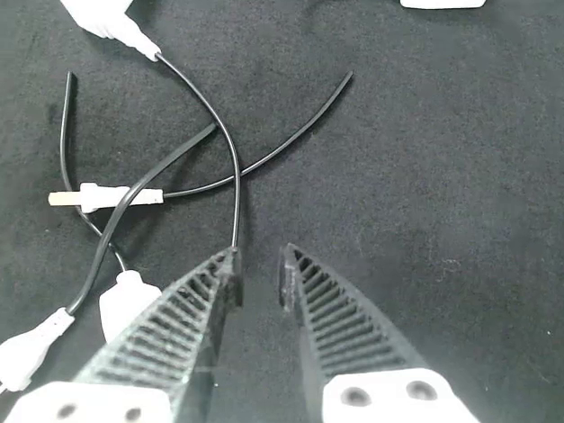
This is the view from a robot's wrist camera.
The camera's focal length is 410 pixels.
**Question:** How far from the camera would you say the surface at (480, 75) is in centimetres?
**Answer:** About 23.1 cm.

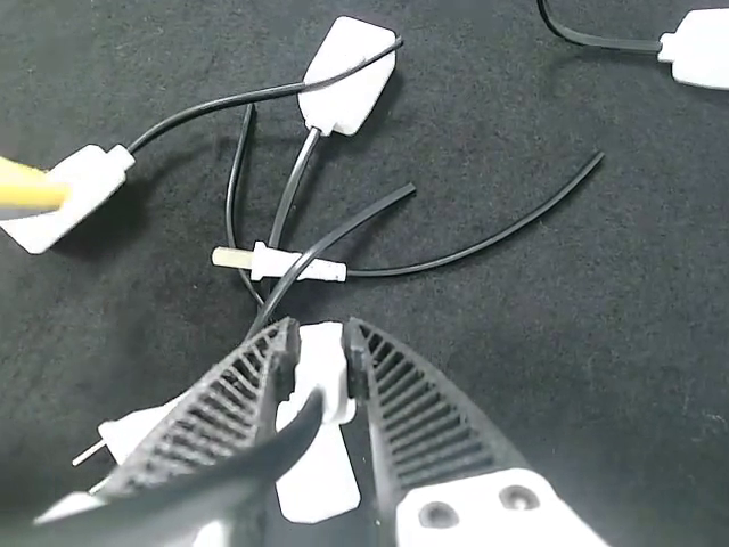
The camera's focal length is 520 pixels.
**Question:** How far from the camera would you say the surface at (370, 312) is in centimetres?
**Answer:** About 21.1 cm.

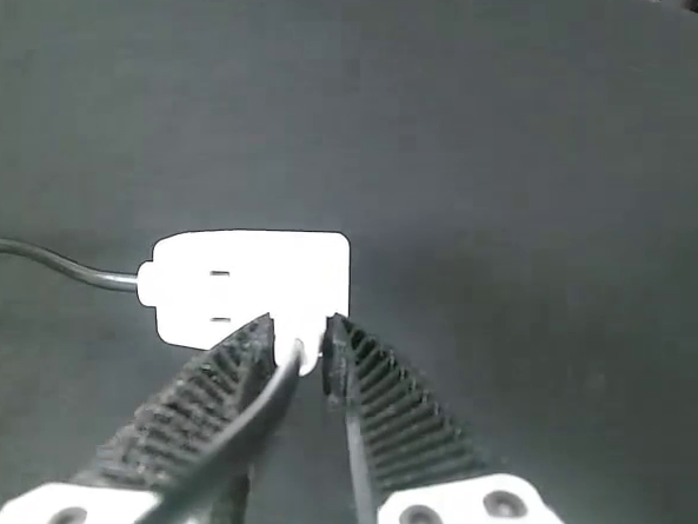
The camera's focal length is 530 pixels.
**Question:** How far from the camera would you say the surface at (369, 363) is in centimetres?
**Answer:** About 11.4 cm.

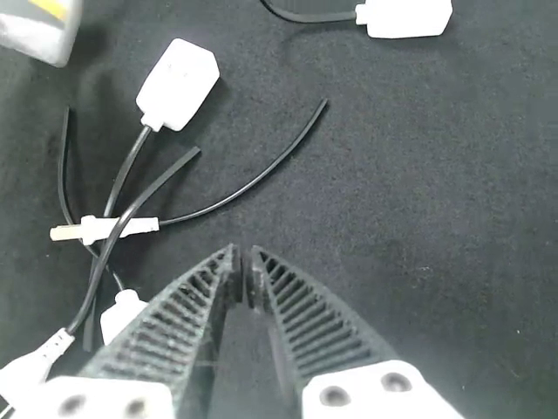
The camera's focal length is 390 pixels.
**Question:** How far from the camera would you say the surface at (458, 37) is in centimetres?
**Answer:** About 25.6 cm.

